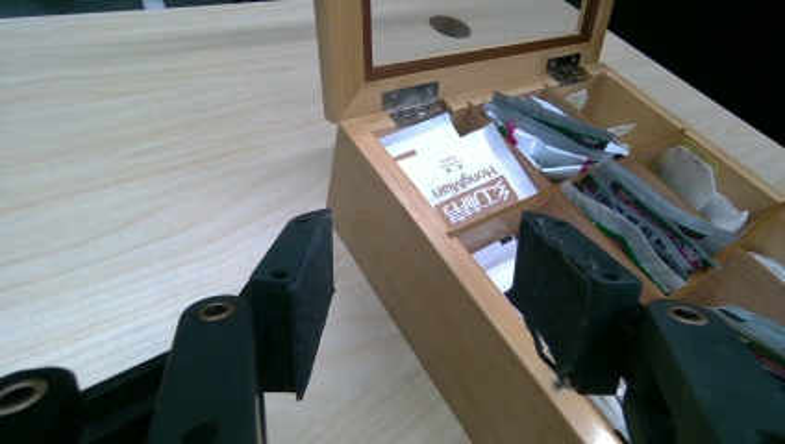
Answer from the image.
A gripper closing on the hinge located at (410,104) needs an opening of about two centimetres.
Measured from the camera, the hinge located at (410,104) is twenty-two centimetres away.
